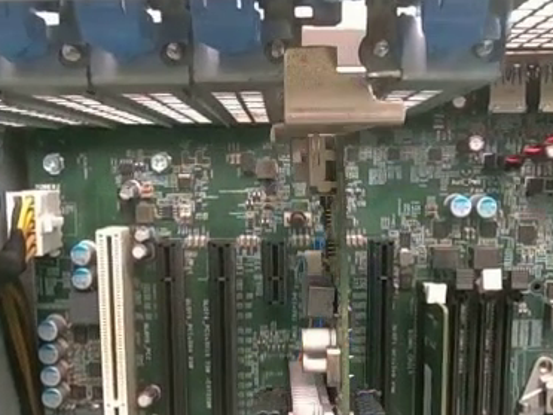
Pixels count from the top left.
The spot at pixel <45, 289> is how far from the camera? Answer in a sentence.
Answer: Along the camera's viewing axis, the spot at pixel <45, 289> is 23.0 centimeters out.
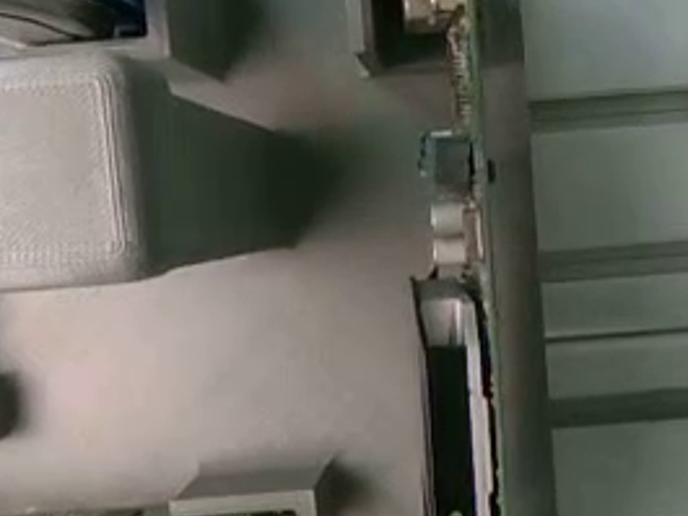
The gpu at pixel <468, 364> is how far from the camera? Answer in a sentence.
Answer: Along the camera's viewing axis, the gpu at pixel <468, 364> is 19.2 centimeters out.
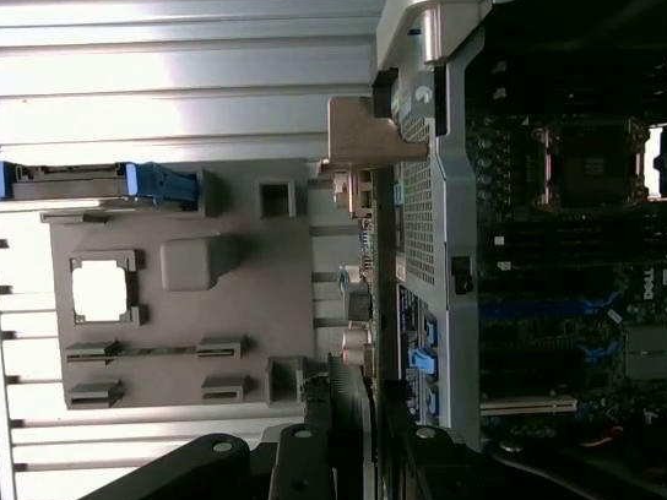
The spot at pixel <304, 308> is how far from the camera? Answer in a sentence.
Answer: Along the camera's viewing axis, the spot at pixel <304, 308> is 41.4 centimeters out.
